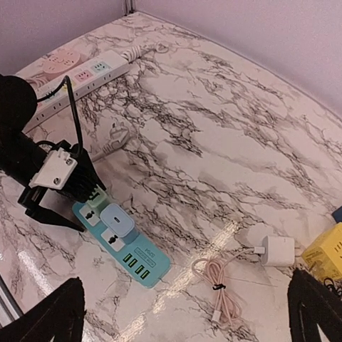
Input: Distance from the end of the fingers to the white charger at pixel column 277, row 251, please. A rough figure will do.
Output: The white charger at pixel column 277, row 251 sits 260 millimeters from the gripper's fingertips.
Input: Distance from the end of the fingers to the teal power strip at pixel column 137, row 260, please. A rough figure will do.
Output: The teal power strip at pixel column 137, row 260 sits 219 millimeters from the gripper's fingertips.
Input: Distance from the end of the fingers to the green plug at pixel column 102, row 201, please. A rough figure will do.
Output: The green plug at pixel column 102, row 201 sits 217 millimeters from the gripper's fingertips.
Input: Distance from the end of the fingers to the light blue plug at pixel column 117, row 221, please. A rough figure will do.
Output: The light blue plug at pixel column 117, row 221 sits 199 millimeters from the gripper's fingertips.
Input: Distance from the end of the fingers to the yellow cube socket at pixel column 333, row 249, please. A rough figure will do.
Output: The yellow cube socket at pixel column 333, row 249 sits 282 millimeters from the gripper's fingertips.
